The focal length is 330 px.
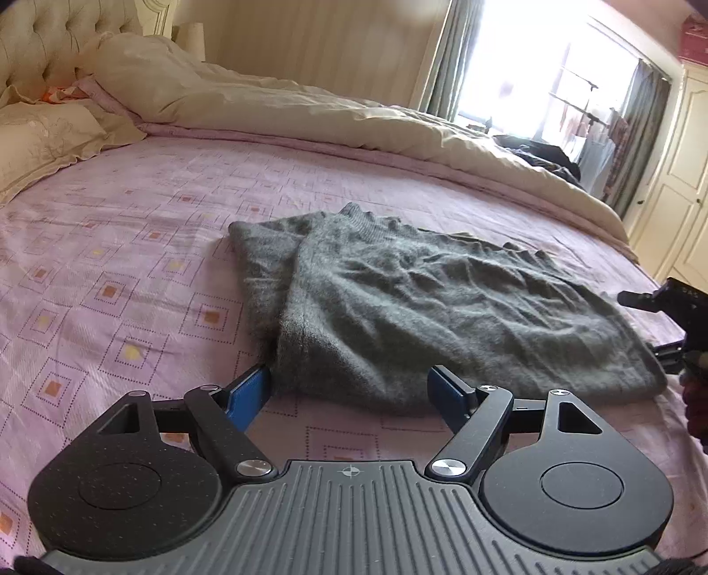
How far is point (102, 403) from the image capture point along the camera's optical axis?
0.398 feet

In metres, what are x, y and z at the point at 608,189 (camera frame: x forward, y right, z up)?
(1.868, 1.992, 0.817)

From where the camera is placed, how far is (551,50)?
1.63 meters

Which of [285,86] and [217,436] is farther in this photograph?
[285,86]

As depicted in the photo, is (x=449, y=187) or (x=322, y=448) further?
(x=449, y=187)

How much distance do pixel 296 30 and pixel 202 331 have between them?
221.4 cm

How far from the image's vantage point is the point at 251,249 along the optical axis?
0.23m

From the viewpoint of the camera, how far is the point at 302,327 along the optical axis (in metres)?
0.17

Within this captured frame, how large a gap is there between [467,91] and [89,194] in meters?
2.56

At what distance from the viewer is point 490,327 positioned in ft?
0.69

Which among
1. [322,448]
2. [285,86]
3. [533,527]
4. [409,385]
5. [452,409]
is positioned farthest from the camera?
[285,86]

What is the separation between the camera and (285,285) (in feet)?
0.66

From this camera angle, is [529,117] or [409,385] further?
[529,117]

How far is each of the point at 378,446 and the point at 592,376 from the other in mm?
195

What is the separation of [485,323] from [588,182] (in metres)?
2.30

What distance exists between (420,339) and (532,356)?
8.8cm

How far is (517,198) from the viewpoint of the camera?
0.70 meters

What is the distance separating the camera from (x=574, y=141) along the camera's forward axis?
1.77 metres

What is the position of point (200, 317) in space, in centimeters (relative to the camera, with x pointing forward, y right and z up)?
(18.6, -9.1, -1.3)

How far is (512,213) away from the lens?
0.60 metres

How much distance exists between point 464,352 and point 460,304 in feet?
0.17

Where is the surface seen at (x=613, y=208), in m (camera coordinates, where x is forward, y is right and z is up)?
(2.059, 2.219, 0.738)

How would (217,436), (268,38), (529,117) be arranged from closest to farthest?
(217,436) → (268,38) → (529,117)
